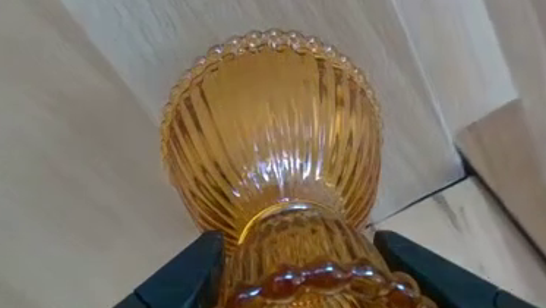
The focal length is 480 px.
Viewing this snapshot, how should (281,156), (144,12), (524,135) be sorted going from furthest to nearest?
(524,135)
(144,12)
(281,156)

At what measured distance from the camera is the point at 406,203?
0.636 feet

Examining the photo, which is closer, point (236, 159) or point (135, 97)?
point (236, 159)

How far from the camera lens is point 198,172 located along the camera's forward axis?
12.6 centimetres

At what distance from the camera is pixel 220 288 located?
0.285 feet

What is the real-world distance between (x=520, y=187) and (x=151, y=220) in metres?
0.191

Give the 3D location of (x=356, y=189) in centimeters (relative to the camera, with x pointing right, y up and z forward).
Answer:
(2.2, -1.0, 12.7)

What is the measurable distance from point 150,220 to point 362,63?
100 millimetres

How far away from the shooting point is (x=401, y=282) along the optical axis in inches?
3.12

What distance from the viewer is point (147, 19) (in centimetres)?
14.8

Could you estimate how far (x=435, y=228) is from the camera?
10.30 inches

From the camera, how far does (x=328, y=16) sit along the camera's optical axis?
0.504ft

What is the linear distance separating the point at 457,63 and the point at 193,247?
0.166m

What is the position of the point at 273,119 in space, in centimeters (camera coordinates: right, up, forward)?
(0.0, 0.9, 12.5)

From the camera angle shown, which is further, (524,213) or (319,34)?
(524,213)

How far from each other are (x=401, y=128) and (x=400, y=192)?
0.029 m

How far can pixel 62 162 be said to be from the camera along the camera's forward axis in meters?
0.169

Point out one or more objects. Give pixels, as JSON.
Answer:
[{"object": "amber holder", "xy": [283, 210]}]
